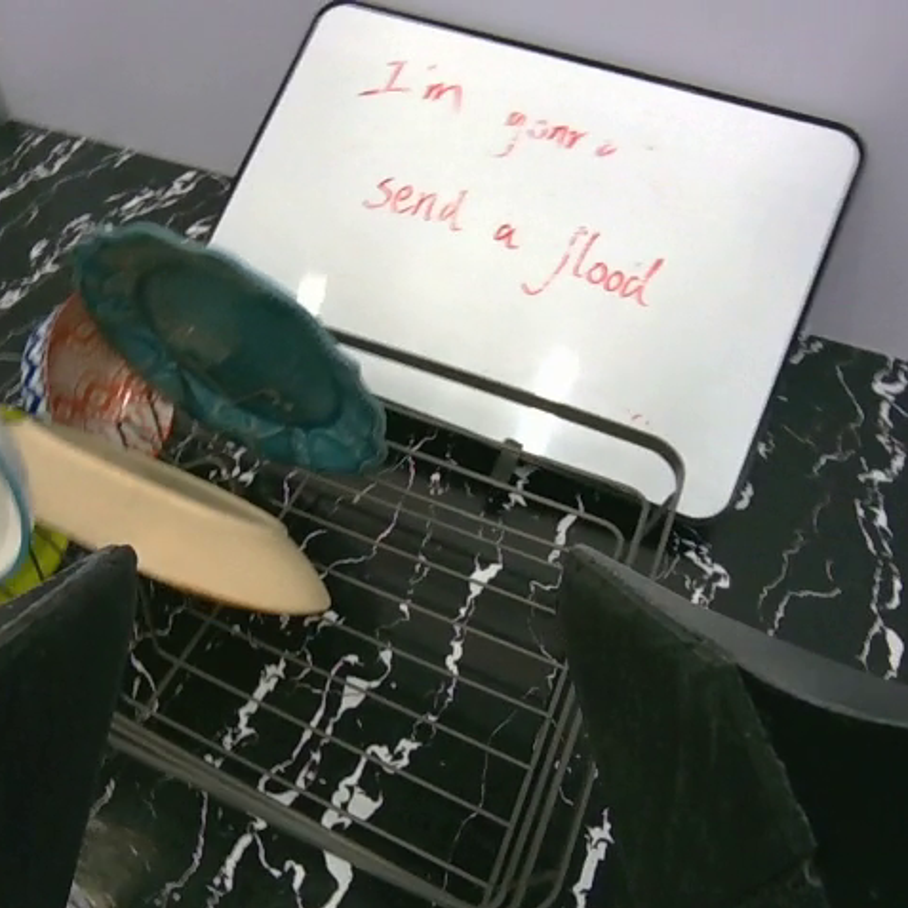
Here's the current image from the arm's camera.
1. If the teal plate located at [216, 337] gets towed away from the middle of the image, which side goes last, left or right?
right
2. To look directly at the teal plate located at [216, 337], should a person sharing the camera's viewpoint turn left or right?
left
